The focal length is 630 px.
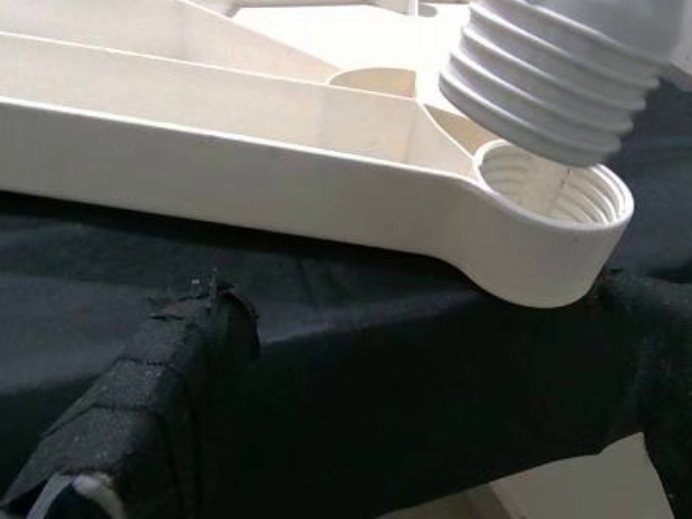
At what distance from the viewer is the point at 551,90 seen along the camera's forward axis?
0.532ft

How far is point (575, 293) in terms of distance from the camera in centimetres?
21.1

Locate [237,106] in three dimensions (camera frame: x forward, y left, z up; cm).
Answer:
(22.9, 3.9, 5.6)

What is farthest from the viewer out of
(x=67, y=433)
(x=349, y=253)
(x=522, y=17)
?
(x=349, y=253)

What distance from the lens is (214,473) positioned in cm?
8.5

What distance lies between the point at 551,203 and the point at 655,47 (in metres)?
0.07

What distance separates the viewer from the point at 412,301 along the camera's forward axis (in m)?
0.21

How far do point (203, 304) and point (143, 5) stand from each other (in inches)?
9.03

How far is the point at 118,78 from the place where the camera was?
22.8 cm

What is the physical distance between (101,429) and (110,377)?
10mm

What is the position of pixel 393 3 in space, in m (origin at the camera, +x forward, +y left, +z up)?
(0.408, -0.031, 0.169)

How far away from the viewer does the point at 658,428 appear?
0.273 ft

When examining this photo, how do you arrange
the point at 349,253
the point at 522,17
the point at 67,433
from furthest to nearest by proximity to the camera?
1. the point at 349,253
2. the point at 522,17
3. the point at 67,433

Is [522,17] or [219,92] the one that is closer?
[522,17]

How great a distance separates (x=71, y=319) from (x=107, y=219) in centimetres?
4.7

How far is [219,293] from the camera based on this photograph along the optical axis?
9.8 centimetres

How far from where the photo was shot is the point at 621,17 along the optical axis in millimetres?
153

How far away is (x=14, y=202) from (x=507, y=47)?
16.5 centimetres

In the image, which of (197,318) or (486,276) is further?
(486,276)

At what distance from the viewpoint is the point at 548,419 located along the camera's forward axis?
25.8 cm

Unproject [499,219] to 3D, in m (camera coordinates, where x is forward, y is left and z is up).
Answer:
(0.192, -0.047, 0.013)

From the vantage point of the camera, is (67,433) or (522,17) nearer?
(67,433)
